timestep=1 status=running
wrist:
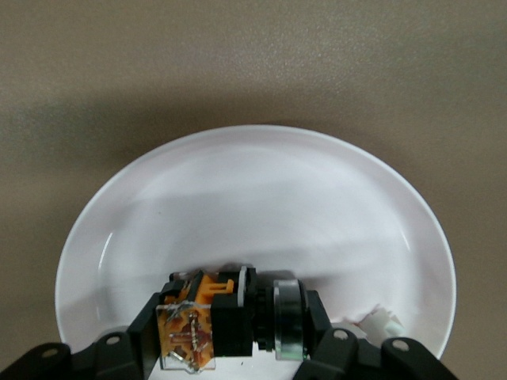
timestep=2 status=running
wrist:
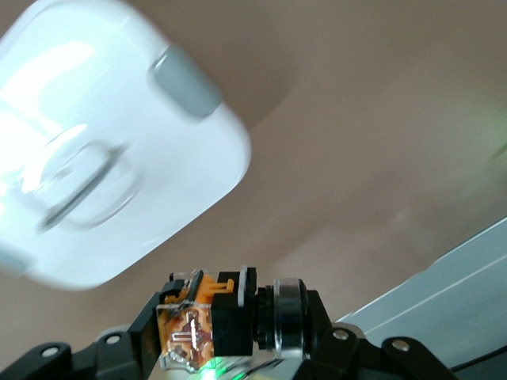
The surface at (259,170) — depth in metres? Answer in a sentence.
The camera is separated from the surface at (259,170) by 0.524 m.

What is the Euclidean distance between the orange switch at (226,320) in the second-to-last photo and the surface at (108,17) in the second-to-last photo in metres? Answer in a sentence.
The actual distance between the orange switch at (226,320) in the second-to-last photo and the surface at (108,17) in the second-to-last photo is close to 0.133 m.

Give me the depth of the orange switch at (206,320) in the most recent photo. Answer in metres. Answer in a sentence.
The estimated depth of the orange switch at (206,320) in the most recent photo from the camera is 0.130 m.

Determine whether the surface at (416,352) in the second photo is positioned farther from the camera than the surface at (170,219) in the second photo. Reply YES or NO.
NO

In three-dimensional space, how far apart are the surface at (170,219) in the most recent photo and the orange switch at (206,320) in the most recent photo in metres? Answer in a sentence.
The real-world distance between the surface at (170,219) in the most recent photo and the orange switch at (206,320) in the most recent photo is approximately 0.257 m.

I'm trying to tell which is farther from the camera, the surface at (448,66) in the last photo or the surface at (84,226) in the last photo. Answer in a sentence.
Checking the surface at (448,66) in the last photo against the surface at (84,226) in the last photo, the farther from the camera turns out to be the surface at (448,66) in the last photo.

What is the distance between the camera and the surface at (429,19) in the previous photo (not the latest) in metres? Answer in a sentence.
The depth of the surface at (429,19) in the previous photo (not the latest) is 0.125 m.

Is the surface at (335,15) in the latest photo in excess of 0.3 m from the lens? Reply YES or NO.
YES

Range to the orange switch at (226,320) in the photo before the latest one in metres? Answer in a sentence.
The orange switch at (226,320) in the photo before the latest one has a depth from the camera of 0.129 m.

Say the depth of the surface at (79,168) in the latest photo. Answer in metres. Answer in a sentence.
The surface at (79,168) in the latest photo has a depth from the camera of 0.313 m.

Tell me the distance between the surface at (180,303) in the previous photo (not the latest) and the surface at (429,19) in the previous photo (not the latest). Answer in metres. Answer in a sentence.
As the crow flies, the surface at (180,303) in the previous photo (not the latest) to the surface at (429,19) in the previous photo (not the latest) is 0.159 m.

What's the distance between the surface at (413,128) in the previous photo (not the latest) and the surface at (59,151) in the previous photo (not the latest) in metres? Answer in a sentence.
Between the surface at (413,128) in the previous photo (not the latest) and the surface at (59,151) in the previous photo (not the latest), the distance is 0.160 m.

